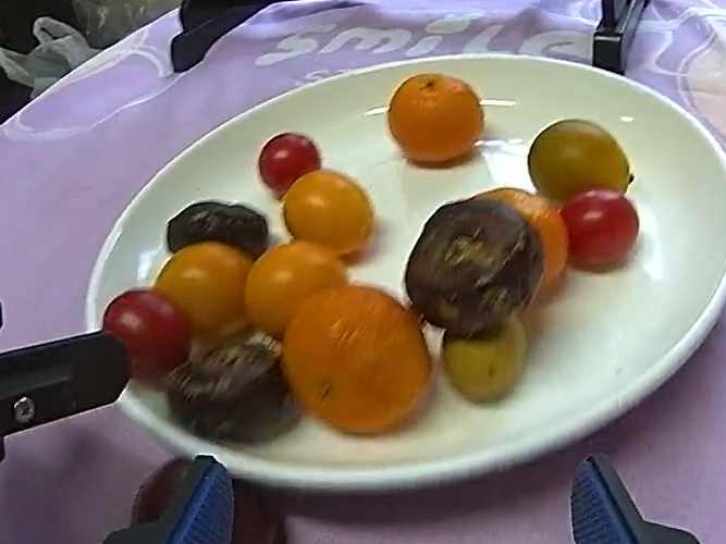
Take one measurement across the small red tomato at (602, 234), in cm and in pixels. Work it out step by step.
True span ≈ 2.9 cm
Opposite edges: (594, 190), (609, 268)
Apparent span = √((609 - 594)² + (268 - 190)²) = 79 px
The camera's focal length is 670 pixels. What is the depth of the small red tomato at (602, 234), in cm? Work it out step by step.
Distance = focal length · true span / apparent span = 670 · 2.9 / 79 = 24.6 cm
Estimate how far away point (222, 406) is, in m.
0.190
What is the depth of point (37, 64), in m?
1.123
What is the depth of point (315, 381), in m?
0.190
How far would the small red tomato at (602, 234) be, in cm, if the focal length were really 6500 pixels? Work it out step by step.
Distance = focal length · true span / apparent span = 6500 · 2.9 / 79 = 238.6 cm
